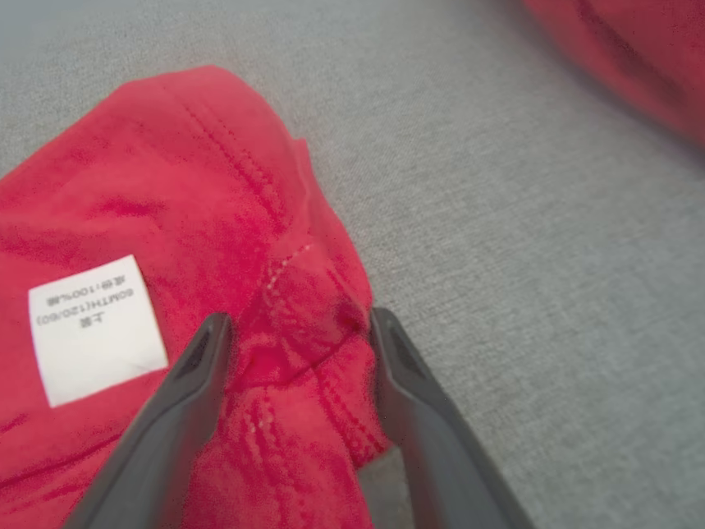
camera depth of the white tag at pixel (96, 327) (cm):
8.8
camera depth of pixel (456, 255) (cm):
11.0
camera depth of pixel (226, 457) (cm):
8.0
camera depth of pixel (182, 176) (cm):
10.9
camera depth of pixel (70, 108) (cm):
15.9
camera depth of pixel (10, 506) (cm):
7.2
